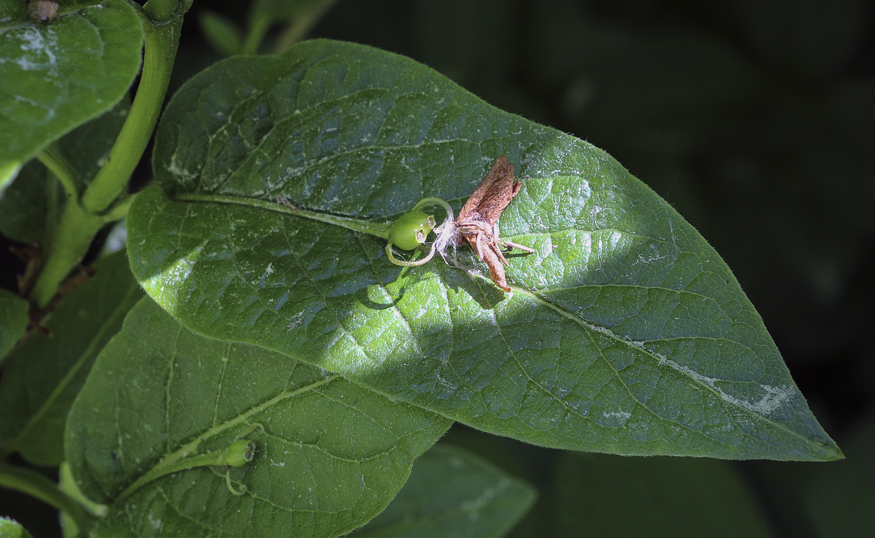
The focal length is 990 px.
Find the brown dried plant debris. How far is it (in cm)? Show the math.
Pixel: (488, 218)
Edge pixels: (495, 284), (497, 159)
Span in pixels = √((497 − 495)² + (284 − 159)²) = 125 px
True span ≈ 1.5 cm
Distance from the camera = focal length × true span ÷ span in pixels = 990 × 1.5 ÷ 125 = 11.9 cm
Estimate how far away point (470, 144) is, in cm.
12.1
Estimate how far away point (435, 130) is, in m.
0.122
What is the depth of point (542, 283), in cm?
11.7
